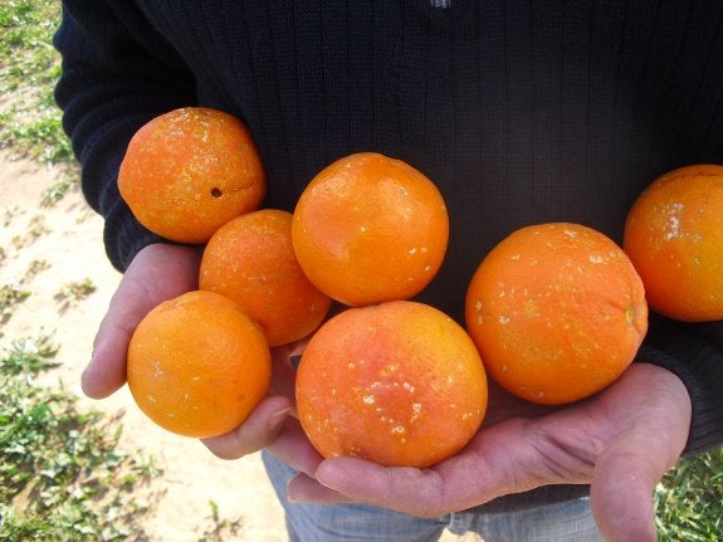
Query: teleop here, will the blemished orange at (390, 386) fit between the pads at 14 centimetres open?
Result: yep
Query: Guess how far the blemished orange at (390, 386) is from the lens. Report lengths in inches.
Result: 17.1 inches
